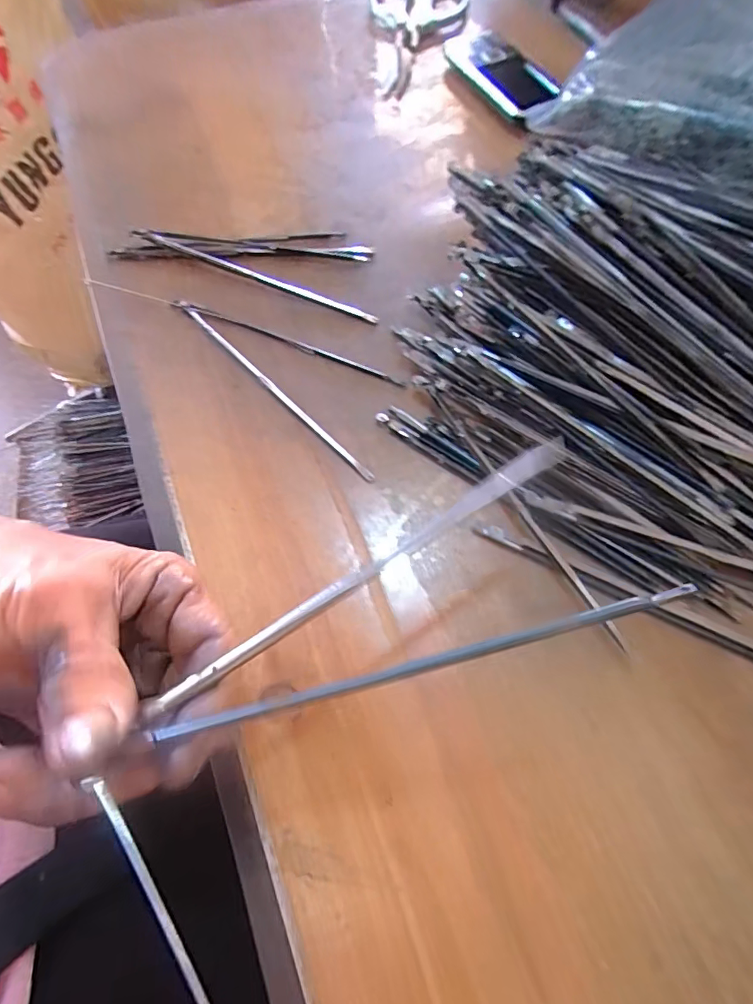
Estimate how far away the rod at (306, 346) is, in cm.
30.8
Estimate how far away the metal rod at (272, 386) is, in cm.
29.4
